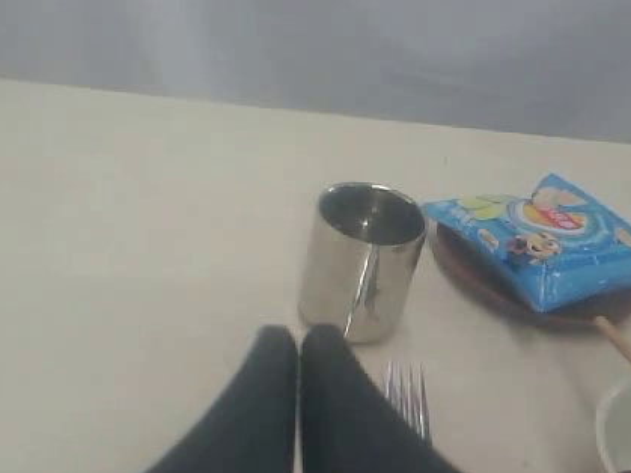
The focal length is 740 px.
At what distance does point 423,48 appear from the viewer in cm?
109.9

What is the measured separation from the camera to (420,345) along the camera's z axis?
48.0cm

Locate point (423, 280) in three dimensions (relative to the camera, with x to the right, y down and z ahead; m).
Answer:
(0.078, 0.032, 0.538)

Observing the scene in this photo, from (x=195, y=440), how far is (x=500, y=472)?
0.363 metres

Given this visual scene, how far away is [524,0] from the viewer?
1066mm

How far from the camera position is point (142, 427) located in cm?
39.4

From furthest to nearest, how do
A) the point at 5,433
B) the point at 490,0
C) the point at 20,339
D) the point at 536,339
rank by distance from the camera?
the point at 490,0, the point at 536,339, the point at 20,339, the point at 5,433

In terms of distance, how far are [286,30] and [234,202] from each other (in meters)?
0.542

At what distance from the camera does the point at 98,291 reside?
1.557 feet

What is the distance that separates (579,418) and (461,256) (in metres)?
0.136

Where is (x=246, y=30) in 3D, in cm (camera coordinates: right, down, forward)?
(-9.9, -29.4, 104.7)

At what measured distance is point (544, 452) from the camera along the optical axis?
42.6cm

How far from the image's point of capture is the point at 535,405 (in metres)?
0.453

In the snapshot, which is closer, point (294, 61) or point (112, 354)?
point (112, 354)

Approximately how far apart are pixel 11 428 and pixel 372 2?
32.47 inches

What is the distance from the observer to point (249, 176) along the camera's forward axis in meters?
0.622

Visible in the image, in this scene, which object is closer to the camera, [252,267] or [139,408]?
[139,408]

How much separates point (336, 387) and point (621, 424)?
353 mm

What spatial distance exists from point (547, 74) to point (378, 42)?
273mm

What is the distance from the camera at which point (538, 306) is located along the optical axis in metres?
0.479

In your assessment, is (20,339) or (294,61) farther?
(294,61)

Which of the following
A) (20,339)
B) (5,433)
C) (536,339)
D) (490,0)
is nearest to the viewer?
(5,433)

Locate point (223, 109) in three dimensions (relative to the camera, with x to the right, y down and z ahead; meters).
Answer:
(-0.090, -0.125, 0.719)
